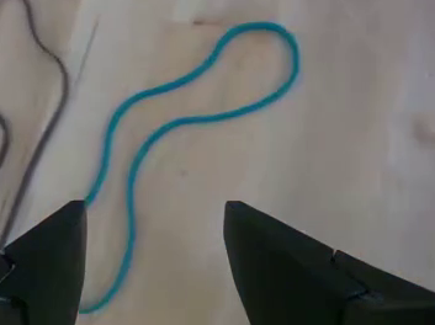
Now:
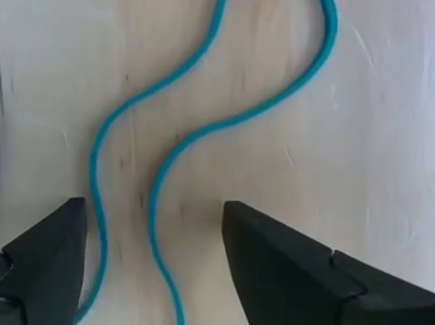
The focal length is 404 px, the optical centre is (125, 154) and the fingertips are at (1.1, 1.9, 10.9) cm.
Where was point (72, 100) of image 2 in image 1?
[116, 85]
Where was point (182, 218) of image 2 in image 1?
[158, 169]
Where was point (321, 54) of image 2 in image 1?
[283, 87]
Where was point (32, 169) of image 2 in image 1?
[80, 119]
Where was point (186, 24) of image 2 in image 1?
[197, 56]
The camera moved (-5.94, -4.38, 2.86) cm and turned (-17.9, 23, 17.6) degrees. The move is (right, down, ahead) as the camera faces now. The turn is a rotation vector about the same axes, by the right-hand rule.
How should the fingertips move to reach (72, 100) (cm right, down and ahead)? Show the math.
In image 1: (116, 85)
Lens distortion: small
With the camera's turn undone = (116, 85) rotated by (17.9, -23, -17.6) degrees = (-117, -37)
Parallax in x = -117 − 72 = -189 px
Pixels from centre = -117 − 125 = -242 px
Depth = (focal length × move right − pixels from centre × move ahead) ÷ parallax = (404 × (-5.94) − (-242) × 2.86) ÷ (-189) = (-2399.76 − (-692.12)) ÷ (-189) = -1707.64 ÷ (-189) = 9.0 cm
Right of the camera = (x − centre x) × depth ÷ focal length = (72 − 125) × 9.0 ÷ 404 = -1.2 cm
Down from the camera = (y − centre y) × depth ÷ focal length = (100 − 154) × 9.0 ÷ 404 = -1.2 cm
Offset = (right, down, depth) − fingertips = (-1.2, -1.2, 9.0) − (1.1, 1.9, 10.9) = (-2.3, -3.1, -1.9) cm
Between the fingers? no
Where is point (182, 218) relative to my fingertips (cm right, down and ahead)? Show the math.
In image 1: (158, 169)
Lens distortion: small
With the camera's turn undone = (158, 169) rotated by (17.9, -23, -17.6) degrees = (-27, 53)
Parallax in x = -27 − 182 = -209 px
Pixels from centre = -27 − 125 = -152 px
Depth = (focal length × move right − pixels from centre × move ahead) ÷ parallax = (404 × (-5.94) − (-152) × 2.86) ÷ (-209) = (-2399.76 − (-434.72)) ÷ (-209) = -1965.04 ÷ (-209) = 9.4 cm
Right of the camera = (x − centre x) × depth ÷ focal length = (182 − 125) × 9.4 ÷ 404 = 1.3 cm
Down from the camera = (y − centre y) × depth ÷ focal length = (218 − 154) × 9.4 ÷ 404 = 1.5 cm
Offset = (right, down, depth) − fingertips = (1.3, 1.5, 9.4) − (1.1, 1.9, 10.9) = (0.2, -0.4, -1.5) cm
Between the fingers? yes
